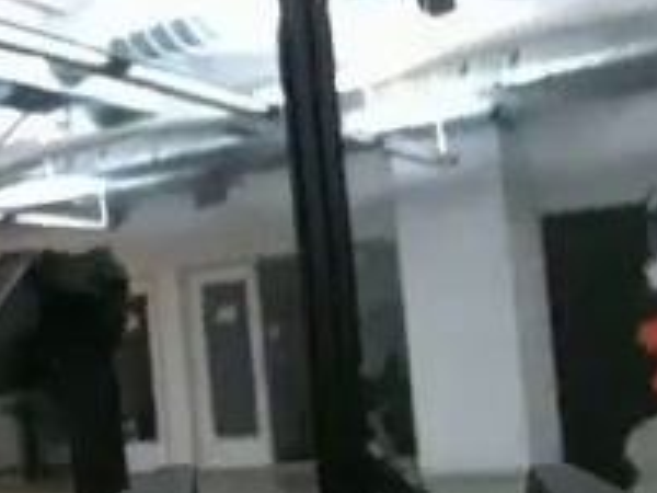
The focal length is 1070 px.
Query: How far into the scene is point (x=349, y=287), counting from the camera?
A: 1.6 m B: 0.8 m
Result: B
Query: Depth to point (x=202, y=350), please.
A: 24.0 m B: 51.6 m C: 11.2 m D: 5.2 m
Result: D
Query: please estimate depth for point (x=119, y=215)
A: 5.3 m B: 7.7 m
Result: A
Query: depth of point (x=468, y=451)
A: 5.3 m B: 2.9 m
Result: A
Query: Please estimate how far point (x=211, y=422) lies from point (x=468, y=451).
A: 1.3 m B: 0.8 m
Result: A
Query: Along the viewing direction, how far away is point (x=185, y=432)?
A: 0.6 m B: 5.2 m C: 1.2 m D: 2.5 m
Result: B
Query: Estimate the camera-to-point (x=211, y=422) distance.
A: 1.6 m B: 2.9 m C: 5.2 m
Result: C
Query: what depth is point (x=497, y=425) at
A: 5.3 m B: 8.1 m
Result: A
